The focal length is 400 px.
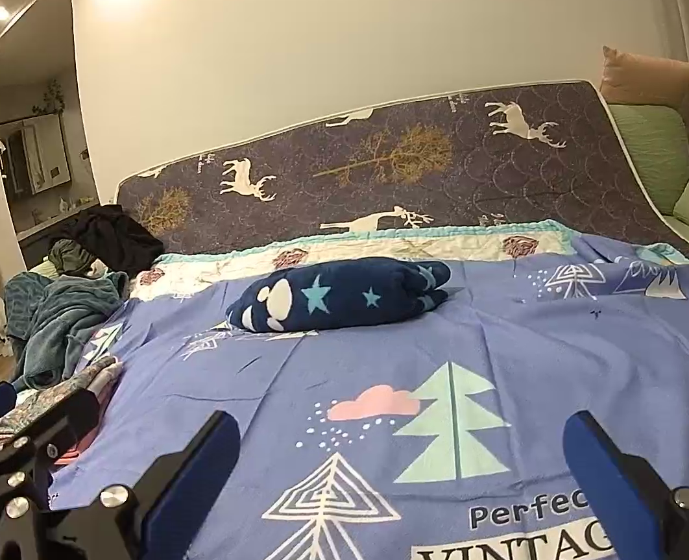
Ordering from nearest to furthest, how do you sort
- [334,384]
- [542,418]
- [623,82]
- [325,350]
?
[542,418] → [334,384] → [325,350] → [623,82]

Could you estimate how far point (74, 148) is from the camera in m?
3.149

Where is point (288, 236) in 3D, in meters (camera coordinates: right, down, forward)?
(-0.169, -0.130, 1.185)

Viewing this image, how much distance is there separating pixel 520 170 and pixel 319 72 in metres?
0.830

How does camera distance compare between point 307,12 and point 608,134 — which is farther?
point 307,12

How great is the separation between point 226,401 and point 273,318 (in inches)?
7.45

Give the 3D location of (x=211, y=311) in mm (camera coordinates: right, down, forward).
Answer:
(-311, 69, 888)

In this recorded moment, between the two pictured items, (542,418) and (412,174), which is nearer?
(542,418)

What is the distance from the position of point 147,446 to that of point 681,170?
161.9 cm

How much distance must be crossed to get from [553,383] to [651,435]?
0.367ft

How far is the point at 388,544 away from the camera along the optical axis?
0.732 ft

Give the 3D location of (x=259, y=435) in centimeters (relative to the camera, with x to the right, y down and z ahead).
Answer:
(-8.6, 14.9, 36.1)

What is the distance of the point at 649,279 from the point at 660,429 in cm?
31.6

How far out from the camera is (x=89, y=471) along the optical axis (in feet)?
1.164

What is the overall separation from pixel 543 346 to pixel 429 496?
0.713 ft

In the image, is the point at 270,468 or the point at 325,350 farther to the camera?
the point at 325,350

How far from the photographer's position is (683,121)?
986 mm

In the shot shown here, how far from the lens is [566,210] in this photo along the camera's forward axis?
3.168 ft

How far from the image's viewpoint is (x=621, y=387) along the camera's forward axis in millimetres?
283

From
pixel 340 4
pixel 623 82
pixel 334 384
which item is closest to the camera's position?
pixel 334 384

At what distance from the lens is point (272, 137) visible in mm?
1410

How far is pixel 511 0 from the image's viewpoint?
1.121m

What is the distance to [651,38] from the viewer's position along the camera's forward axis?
1.010m
